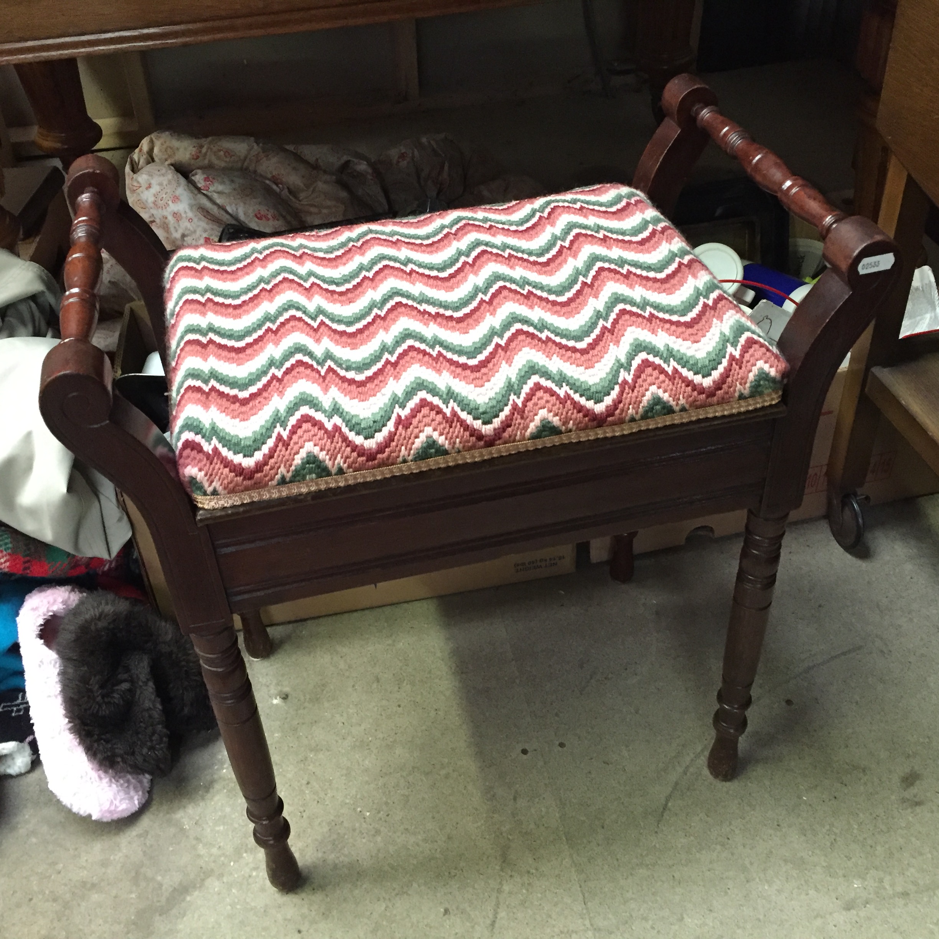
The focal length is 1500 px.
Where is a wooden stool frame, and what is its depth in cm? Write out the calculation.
Pixel: (473, 489)
Edge pixels: (145, 516), (828, 384)
Span in pixels = sqrt((828 - 145)^2 + (516 - 384)^2) = 696 px
True span: about 53.7 cm
Distance from the camera = focal length * true span / span in pixels = 1500 * 53.7 / 696 = 115.7 cm
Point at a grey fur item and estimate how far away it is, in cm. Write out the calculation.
Pixel: (129, 684)
Edge pixels: (89, 593), (166, 772)
Span in pixels = sqrt((166 - 89)^2 + (772 - 593)^2) = 195 px
True span: about 18.8 cm
Distance from the camera = focal length * true span / span in pixels = 1500 * 18.8 / 195 = 144.6 cm
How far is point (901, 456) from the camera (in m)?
1.667
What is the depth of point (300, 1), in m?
1.294
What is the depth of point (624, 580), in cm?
163.2
